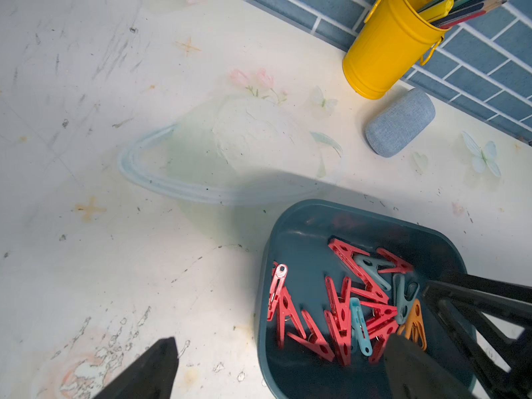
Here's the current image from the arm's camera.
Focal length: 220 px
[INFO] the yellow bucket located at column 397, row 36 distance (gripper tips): 0.356 metres.
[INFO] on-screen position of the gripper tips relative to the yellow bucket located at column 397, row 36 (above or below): Below.
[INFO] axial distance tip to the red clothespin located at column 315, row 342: 0.090 metres.
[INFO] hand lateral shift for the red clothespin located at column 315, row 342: Right 0.036 metres.
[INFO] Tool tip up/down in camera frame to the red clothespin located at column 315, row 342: Down.
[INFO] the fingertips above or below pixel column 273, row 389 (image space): Above.
